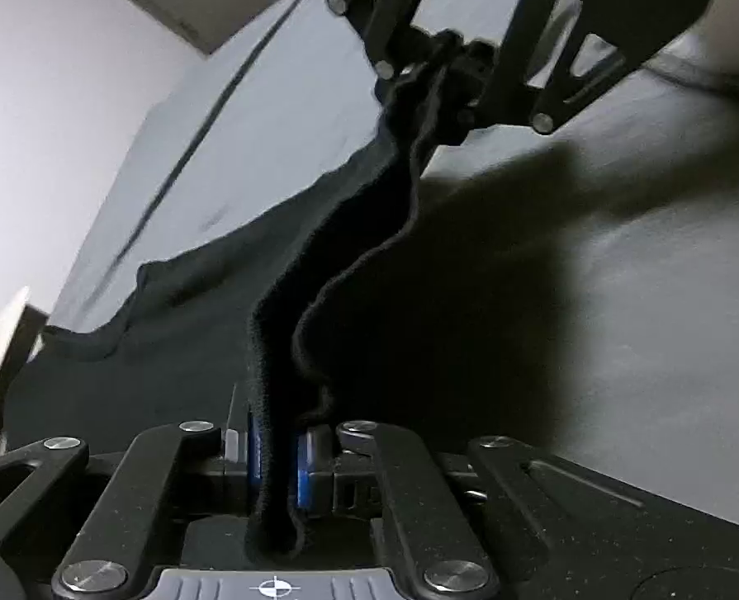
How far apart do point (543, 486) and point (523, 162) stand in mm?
203

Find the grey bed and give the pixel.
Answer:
[689,306]

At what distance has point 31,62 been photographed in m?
1.829

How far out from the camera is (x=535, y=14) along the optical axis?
15.0 cm

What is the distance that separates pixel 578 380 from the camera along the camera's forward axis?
0.645 feet

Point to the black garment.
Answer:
(343,207)

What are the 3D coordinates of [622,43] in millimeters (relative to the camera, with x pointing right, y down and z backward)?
(73, -69, -151)

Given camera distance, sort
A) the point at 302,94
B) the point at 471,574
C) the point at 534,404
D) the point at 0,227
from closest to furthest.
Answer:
the point at 471,574, the point at 534,404, the point at 302,94, the point at 0,227

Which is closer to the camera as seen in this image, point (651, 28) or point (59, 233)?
point (651, 28)

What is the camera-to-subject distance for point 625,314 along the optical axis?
195 millimetres

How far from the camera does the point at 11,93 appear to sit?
1.746m

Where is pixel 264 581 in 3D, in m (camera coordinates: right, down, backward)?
(-0.011, 0.032, -0.064)

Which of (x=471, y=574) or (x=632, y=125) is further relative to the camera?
(x=632, y=125)

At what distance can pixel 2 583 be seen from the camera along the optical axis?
0.170ft

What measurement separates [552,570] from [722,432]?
0.123 m

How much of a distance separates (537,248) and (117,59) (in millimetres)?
2349

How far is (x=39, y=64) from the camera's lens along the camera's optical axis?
1855 mm

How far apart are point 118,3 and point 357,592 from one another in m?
2.702

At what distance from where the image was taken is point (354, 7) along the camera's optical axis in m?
0.173
